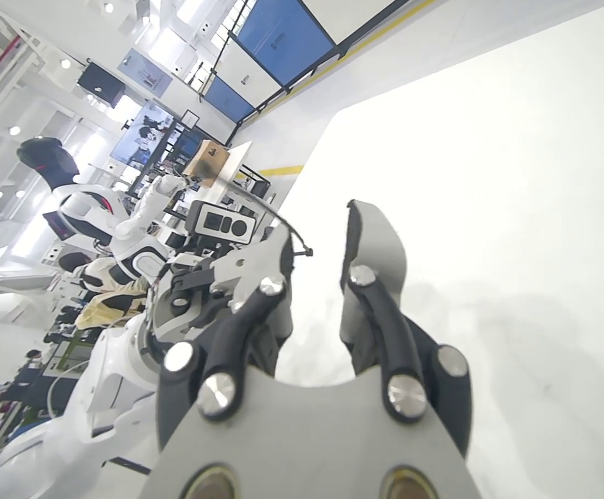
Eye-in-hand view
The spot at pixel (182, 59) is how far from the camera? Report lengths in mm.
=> Approximately 4299 millimetres.
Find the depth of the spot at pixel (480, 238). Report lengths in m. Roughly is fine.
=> Approximately 0.25 metres.
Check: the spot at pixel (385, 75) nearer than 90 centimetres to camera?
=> Nope.
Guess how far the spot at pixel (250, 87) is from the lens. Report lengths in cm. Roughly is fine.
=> Approximately 377 centimetres.
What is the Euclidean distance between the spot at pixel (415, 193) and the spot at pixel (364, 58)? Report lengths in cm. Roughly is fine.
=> Approximately 237 centimetres.
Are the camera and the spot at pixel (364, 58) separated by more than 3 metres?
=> Nope.
